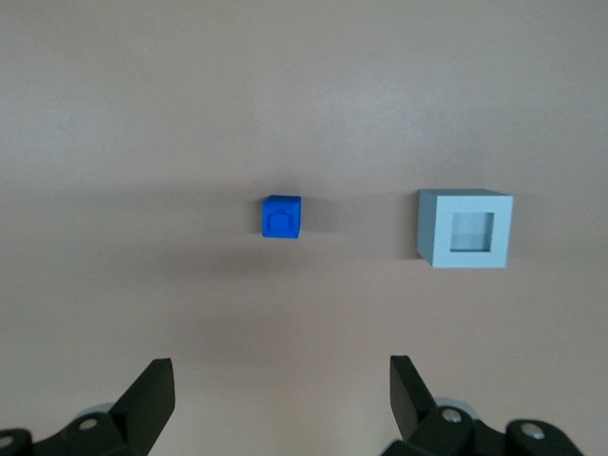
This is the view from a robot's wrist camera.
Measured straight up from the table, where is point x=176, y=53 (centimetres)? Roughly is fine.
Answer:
0
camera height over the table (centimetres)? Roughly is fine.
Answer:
52
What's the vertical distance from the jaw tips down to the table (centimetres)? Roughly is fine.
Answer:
38
